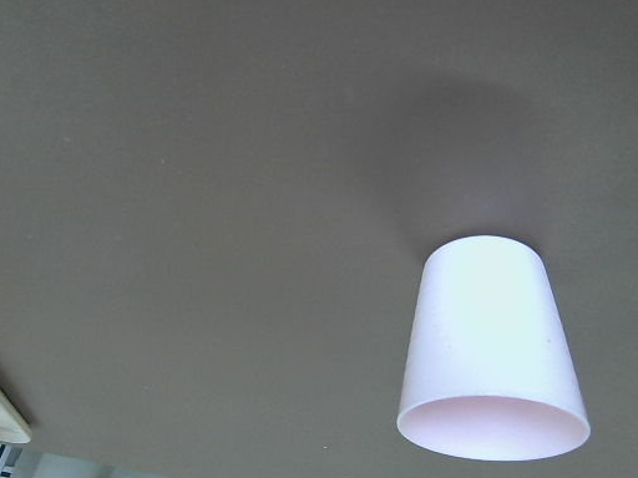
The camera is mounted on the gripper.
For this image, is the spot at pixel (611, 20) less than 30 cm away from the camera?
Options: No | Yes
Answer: Yes
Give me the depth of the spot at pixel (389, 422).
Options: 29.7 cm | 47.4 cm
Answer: 47.4 cm
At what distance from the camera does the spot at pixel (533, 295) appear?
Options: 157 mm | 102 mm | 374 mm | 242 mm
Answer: 242 mm
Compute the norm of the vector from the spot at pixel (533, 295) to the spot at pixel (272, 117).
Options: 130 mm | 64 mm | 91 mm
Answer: 130 mm
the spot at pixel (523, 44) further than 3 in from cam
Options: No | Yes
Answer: Yes
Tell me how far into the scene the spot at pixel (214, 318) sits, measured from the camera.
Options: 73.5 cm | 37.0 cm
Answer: 37.0 cm
